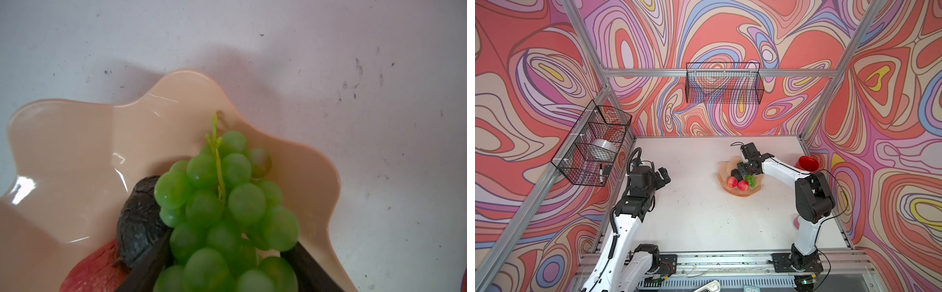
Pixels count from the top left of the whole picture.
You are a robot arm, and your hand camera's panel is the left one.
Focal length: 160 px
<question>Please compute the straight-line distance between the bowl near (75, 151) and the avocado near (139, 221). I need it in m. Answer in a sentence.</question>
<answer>Taking depth into account, the bowl near (75, 151) and the avocado near (139, 221) are 0.069 m apart.</answer>
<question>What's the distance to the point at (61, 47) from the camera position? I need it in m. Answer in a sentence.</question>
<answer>From where the picture was taken, the point at (61, 47) is about 0.169 m away.</answer>
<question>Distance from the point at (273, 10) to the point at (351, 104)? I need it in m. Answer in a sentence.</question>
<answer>The straight-line distance between the point at (351, 104) and the point at (273, 10) is 0.128 m.</answer>
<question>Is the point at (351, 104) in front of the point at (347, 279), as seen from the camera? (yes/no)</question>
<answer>no</answer>
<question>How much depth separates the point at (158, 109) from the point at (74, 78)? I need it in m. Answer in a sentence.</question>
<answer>Taking the point at (158, 109) as the reference, the point at (74, 78) is farther away by 0.047 m.</answer>
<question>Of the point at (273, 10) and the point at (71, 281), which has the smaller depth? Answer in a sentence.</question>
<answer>Looking at the point at (273, 10) and the point at (71, 281), what sits nearer the lens is the point at (71, 281).</answer>
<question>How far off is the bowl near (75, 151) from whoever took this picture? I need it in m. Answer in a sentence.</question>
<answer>From the viewpoint of this photo, the bowl near (75, 151) is 0.121 m away.</answer>
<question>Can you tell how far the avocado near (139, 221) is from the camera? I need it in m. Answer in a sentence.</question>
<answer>The distance between the camera and the avocado near (139, 221) comes out to 0.111 m.</answer>
